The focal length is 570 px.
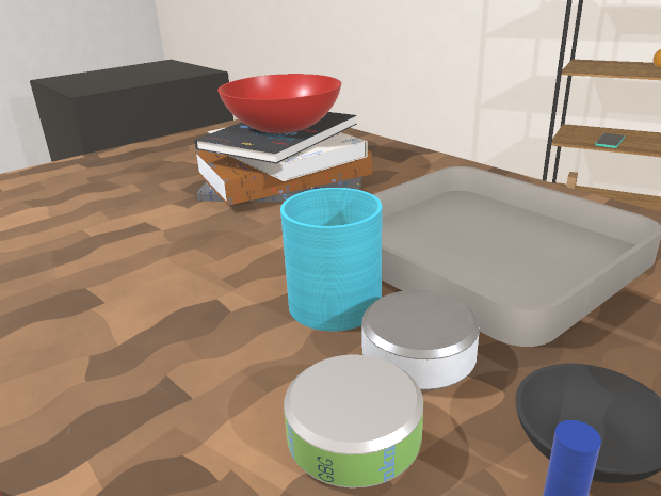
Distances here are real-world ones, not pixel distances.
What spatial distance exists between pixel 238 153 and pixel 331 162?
0.11 meters

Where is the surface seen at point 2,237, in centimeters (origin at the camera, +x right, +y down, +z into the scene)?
(-37.4, -1.2, 65.2)

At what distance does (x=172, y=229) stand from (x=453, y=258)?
0.32 m

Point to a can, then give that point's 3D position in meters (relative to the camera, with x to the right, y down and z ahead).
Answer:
(422, 336), at (0.064, 0.061, 0.396)

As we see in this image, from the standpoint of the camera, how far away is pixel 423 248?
58.2 cm

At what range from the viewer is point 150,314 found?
0.50 m

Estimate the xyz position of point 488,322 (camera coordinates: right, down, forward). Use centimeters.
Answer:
(12.4, 5.8, 44.7)

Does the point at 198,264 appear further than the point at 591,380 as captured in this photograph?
Yes

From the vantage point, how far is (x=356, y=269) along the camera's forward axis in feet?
1.46

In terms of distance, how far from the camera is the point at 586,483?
283mm

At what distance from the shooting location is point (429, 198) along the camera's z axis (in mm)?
696

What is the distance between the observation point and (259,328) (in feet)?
1.55

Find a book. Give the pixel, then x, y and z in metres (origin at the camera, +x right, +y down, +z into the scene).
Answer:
[272, 143], at (-0.069, -0.124, 0.676)

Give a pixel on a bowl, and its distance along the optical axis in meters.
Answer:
(283, 109), 0.661 meters

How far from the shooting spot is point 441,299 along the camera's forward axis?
43.7cm

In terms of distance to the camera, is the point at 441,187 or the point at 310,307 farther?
the point at 441,187

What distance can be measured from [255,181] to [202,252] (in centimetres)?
12.7

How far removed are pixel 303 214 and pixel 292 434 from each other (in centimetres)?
21.2

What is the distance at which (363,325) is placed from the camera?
41.6cm
